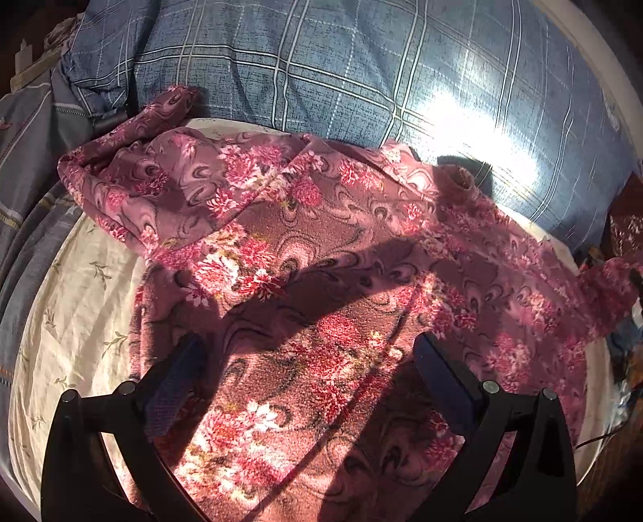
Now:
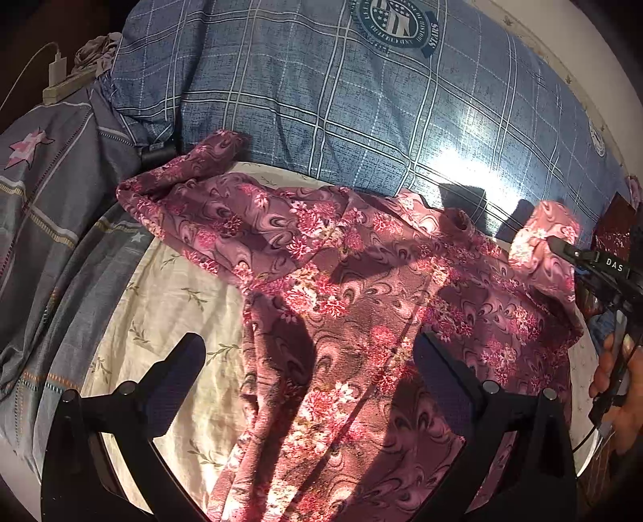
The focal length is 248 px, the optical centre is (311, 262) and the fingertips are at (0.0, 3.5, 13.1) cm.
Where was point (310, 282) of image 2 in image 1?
[232, 250]
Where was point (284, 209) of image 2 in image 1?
[211, 156]
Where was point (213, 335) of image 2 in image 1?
[111, 319]
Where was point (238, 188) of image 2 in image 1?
[170, 141]
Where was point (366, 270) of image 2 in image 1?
[322, 233]
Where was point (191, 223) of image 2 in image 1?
[106, 185]
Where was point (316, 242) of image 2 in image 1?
[246, 194]
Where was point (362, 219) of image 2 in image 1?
[321, 165]
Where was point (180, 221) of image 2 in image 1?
[95, 184]
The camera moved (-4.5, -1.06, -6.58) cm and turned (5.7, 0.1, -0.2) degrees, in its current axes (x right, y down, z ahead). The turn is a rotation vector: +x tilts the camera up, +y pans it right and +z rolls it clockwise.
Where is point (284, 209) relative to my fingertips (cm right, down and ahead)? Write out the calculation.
In image 1: (211, 156)
Lens distortion: too large to triangulate
Estimated depth ≈ 22.4 cm
Right of the camera = (x − centre x) × depth ÷ focal length = (284 − 311) × 22.4 ÷ 248 = -2.4 cm
Down from the camera = (y − centre y) × depth ÷ focal length = (209 − 262) × 22.4 ÷ 248 = -4.8 cm
From the fingertips = (right, down, depth) − fingertips = (-2.4, -4.8, 22.4) − (0.0, 3.5, 13.1) = (-2.4, -8.3, 9.3) cm
Would the fingertips close on that exact spot? no
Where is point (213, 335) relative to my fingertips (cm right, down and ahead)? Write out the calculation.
In image 1: (111, 319)
Lens distortion: too large to triangulate
Estimated depth ≈ 17.2 cm
Right of the camera ≈ -7.5 cm
Down from the camera ≈ 5.5 cm
From the fingertips = (right, down, depth) − fingertips = (-7.5, 5.5, 17.2) − (0.0, 3.5, 13.1) = (-7.5, 2.0, 4.1) cm
Would the fingertips close on that exact spot? no
